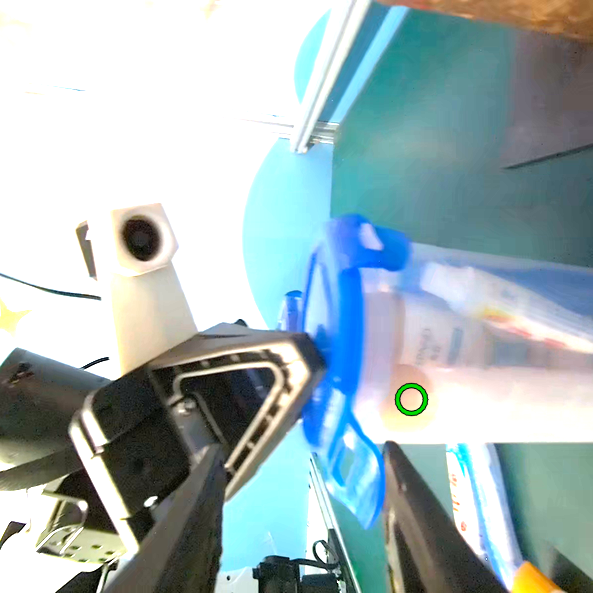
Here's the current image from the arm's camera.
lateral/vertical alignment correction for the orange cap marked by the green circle 1.5 inches to the right / 0.2 inches up
